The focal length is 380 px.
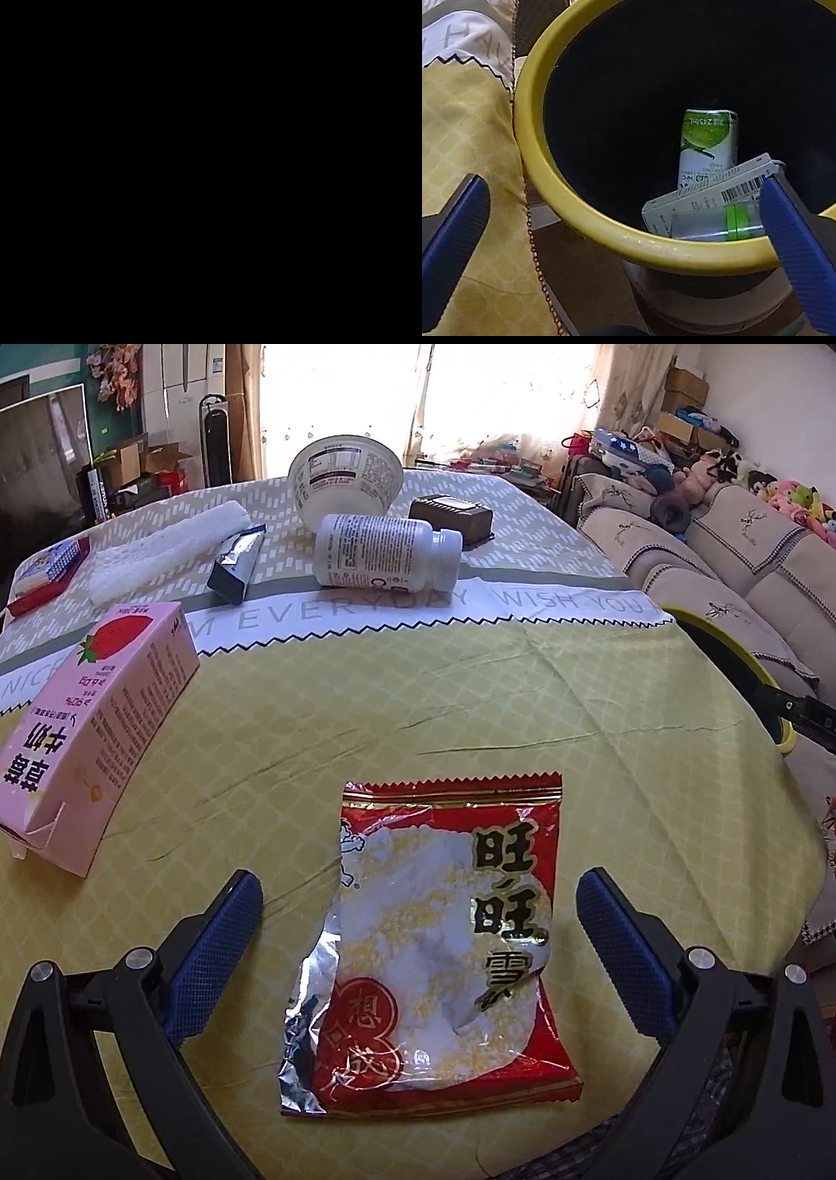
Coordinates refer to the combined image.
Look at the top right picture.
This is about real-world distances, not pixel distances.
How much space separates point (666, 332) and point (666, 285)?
0.329 feet

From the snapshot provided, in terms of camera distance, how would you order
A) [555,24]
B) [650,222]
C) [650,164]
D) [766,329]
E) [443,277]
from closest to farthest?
[443,277], [555,24], [650,222], [650,164], [766,329]

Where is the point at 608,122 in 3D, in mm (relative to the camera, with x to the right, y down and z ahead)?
(-17, -36, 310)

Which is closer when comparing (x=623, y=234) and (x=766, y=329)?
(x=623, y=234)

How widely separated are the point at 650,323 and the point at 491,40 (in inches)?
14.85

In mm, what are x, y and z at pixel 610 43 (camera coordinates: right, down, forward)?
(-13, -93, 278)

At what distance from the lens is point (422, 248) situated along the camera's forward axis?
8.6 cm

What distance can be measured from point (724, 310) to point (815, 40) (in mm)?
273

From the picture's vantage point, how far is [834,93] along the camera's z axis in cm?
24.0

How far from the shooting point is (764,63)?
29.0 cm

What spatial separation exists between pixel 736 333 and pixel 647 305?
11.3 cm

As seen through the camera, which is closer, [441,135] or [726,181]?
[441,135]

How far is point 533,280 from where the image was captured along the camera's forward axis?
0.451 feet

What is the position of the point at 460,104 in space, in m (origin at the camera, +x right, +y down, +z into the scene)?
(-0.076, -0.026, 0.159)

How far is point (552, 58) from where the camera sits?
238mm

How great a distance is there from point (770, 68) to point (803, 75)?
3.1 centimetres

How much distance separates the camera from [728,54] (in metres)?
0.299

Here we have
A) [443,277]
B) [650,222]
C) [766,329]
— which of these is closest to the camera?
[443,277]

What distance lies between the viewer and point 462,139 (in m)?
0.147

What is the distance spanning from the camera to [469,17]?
0.197 m

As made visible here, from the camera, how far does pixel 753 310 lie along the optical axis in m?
0.364

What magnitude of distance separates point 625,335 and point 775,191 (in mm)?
282
